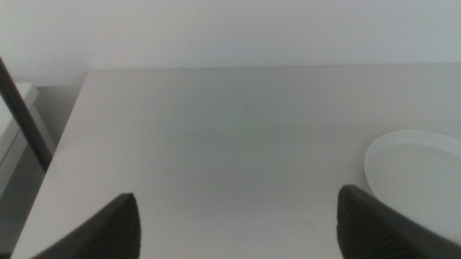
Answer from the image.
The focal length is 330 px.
1. Must the jaws be moved left so they line up with the dark thin pole near x=42, y=150?
yes
2. What's the approach distance from the fingertips to the dark thin pole near x=42, y=150?
Roughly 30.9 centimetres ahead of the tips.
